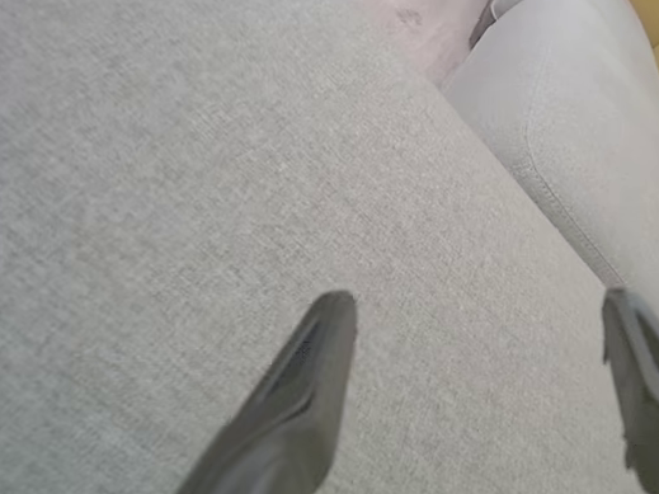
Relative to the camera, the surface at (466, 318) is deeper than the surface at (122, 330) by 9.2 centimetres.
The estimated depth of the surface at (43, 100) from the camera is 19.0 centimetres.
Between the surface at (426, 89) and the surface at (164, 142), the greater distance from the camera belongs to the surface at (426, 89).
